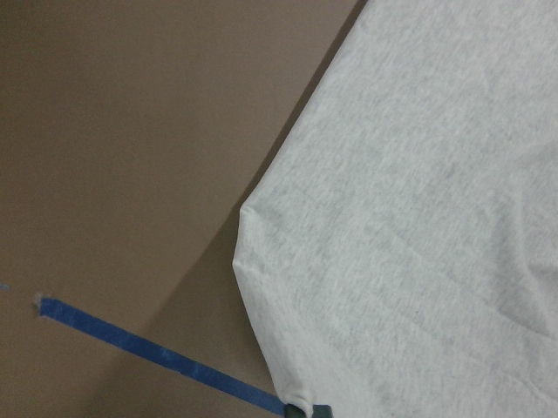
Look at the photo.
Estimate depth: pixel (270, 176). Report lengths in centimeters. Roughly is fine. Tell me briefly.
Depth: 25 centimetres.

Find the distance between pixel (167, 77) and the camera. Report lengths in centimeters. Roughly is fine. Tell me briefly.
Its depth is about 23 centimetres.

In this picture, how far from the camera is pixel (411, 37) (centimeters)? Roughly is fine. Tell me briefly.
Estimated at 27 centimetres.

Report the depth value at pixel (323, 104). Report lengths in centimeters. Roughly is fine. Tell me briefly.
Roughly 25 centimetres from the viewpoint.

Please tell me the depth of pixel (230, 69) as seen from the camera. Report lengths in centimeters. Roughly is fine. Tell me briefly.
24 centimetres or so.

How far apart are pixel (167, 77) and pixel (270, 176) in real space, point to point (centimeters)? Roughly is fine. Tell me briefly.
My estimate is 8 centimetres.

Please tell me the depth of pixel (327, 104) as seen from the camera. Report lengths in centimeters. Roughly is fine. Tell me briefly.
It's roughly 26 centimetres from the lens.

the depth at pixel (235, 157) (centimeters)? Roughly is fine. Tell me briefly.
That's 24 centimetres.

